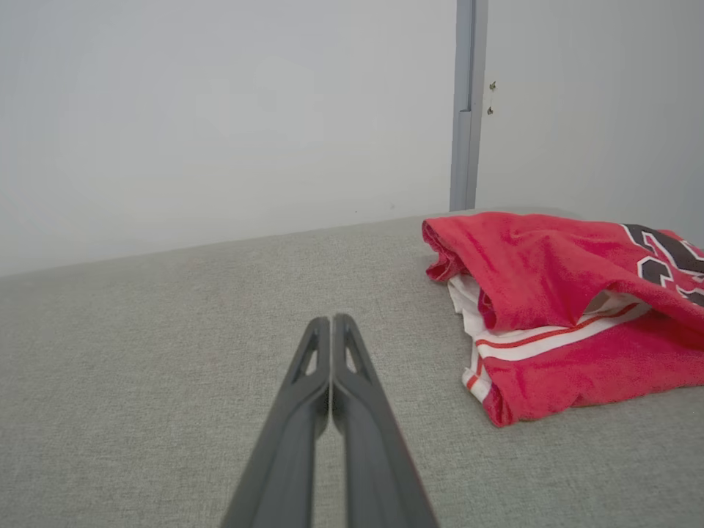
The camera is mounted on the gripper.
(1) i need the depth for pixel (97, 356)
Solution: 10.9 in.
(2) Looking at this photo, would you say pixel (236, 389) is nearer to the camera than pixel (29, 286)? (yes/no)
Solution: Yes.
(3) Pixel (149, 46) is how far from the camera?
Solution: 19.3 in.
(4) is pixel (612, 505) further away than 17 in from cam
(yes/no)
Solution: No.
(5) What distance separates pixel (29, 286) from pixel (154, 62)?
Solution: 13.9 in.
